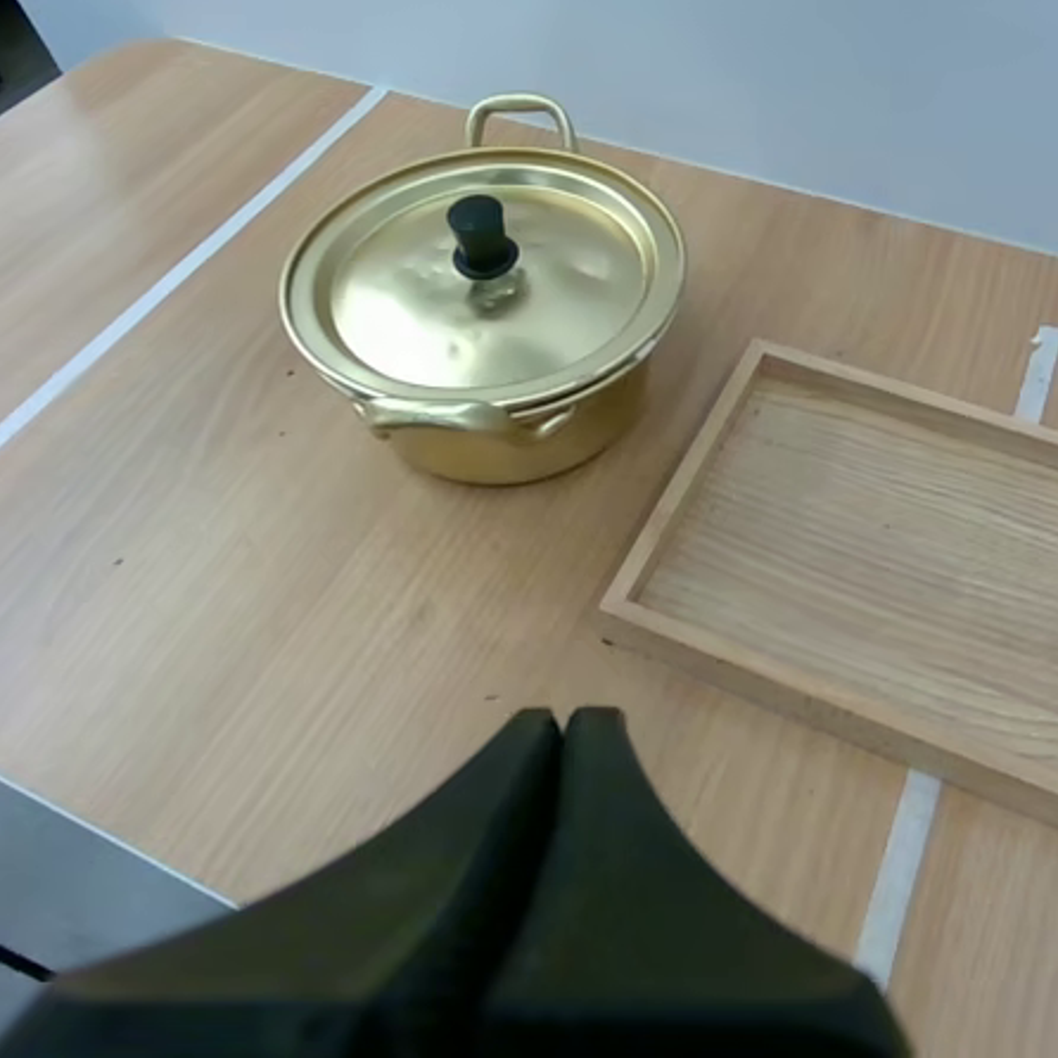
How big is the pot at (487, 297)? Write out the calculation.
True size ≈ 16.6 cm
Edges: (387, 177), (623, 431)
Apparent size = √((623 − 387)² + (431 − 177)²) = 347 px
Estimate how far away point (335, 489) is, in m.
0.412
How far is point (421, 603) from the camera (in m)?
0.377
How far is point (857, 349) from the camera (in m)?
0.459
